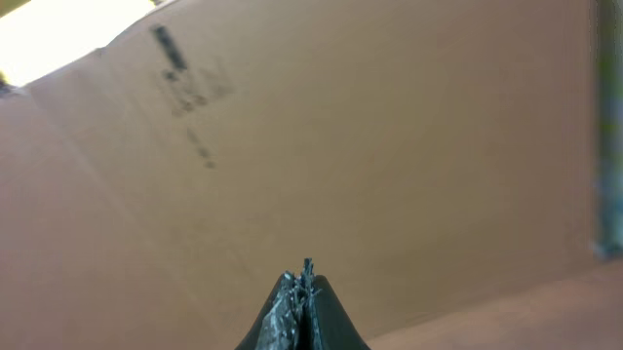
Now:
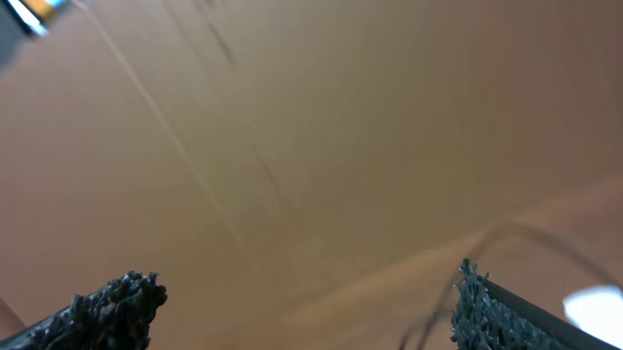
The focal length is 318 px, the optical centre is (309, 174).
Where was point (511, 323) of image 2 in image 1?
on the gripper
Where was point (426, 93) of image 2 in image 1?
[404, 216]
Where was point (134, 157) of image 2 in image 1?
[96, 250]
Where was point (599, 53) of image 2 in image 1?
[551, 197]
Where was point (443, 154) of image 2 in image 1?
[411, 264]
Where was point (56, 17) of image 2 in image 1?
out of view
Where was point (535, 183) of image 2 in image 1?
[484, 289]
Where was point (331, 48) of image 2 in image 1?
[320, 171]
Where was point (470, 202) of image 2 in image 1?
[429, 300]
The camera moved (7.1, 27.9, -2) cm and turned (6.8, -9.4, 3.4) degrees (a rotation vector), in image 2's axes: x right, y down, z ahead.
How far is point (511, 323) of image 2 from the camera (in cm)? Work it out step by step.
In image 1: it moves with the camera, so can't triangulate
Depth ≈ 7.1 cm
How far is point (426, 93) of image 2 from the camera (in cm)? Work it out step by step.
In image 1: (404, 216)
Lens distortion: small
With the camera's turn undone = (404, 216) rotated by (-6.8, 9.4, -3.4) degrees = (471, 252)
Parallax in y = 252 - 93 = 159 px
Pixels from centre = 252 - 174 = 78 px
Depth = (focal length * move down - pixels from centre * move ahead) / parallax = (318 * 27.9 - 78 * (-2)) / 159 = (8872.2 - (-156)) / 159 = 9028.2 / 159 = 56.8 cm
